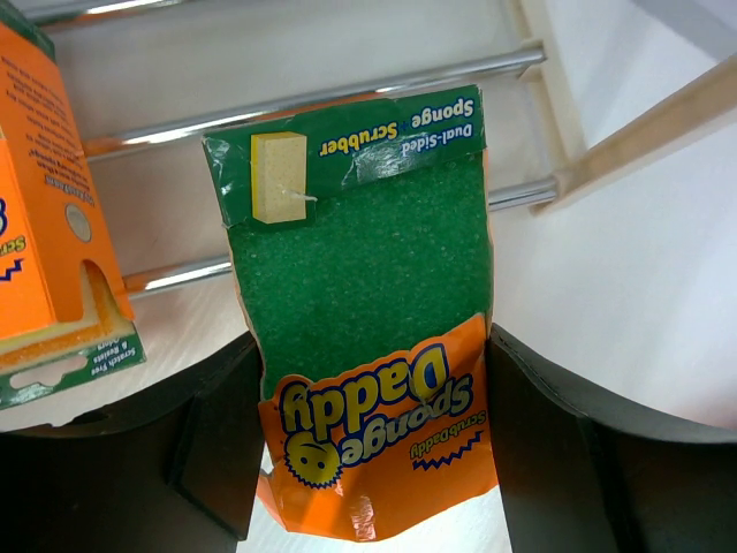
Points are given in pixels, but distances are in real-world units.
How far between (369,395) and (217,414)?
0.04 meters

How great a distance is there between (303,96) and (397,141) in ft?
0.39

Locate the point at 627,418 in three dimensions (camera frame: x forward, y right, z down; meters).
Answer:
(0.072, 0.041, 0.023)

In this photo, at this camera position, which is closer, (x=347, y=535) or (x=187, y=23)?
(x=347, y=535)

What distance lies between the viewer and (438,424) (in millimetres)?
121

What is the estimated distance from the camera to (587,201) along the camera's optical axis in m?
0.22

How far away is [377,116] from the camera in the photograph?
0.334 feet

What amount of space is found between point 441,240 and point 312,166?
0.04 meters

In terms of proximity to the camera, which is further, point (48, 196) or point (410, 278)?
point (48, 196)

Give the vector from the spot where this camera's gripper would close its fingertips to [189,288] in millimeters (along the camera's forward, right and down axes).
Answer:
(54, -85, -14)

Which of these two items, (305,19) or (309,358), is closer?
(309,358)

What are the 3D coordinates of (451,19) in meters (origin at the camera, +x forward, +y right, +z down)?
(0.215, 0.037, -0.124)

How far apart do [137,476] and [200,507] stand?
0.089ft

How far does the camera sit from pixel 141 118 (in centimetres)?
20.0

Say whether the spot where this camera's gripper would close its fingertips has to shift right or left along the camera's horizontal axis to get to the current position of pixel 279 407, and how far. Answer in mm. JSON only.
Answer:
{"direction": "left", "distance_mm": 25}

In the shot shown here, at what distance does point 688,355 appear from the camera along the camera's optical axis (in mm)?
228

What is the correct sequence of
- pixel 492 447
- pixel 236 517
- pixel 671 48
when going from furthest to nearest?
pixel 671 48, pixel 492 447, pixel 236 517

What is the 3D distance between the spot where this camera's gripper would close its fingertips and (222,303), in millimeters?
90

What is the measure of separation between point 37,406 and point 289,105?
17.5 centimetres

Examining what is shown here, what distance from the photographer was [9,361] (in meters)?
0.15

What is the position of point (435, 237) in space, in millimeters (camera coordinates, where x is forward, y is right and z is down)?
(111, 15, -10)

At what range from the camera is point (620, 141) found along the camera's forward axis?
0.16 metres

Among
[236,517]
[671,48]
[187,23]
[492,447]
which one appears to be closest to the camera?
[236,517]

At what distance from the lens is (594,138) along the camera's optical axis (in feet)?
0.73

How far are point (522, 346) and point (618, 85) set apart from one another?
17.7 cm

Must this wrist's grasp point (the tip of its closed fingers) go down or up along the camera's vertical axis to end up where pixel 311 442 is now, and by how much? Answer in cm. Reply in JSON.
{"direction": "down", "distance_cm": 2.3}

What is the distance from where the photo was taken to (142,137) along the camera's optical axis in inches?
7.11
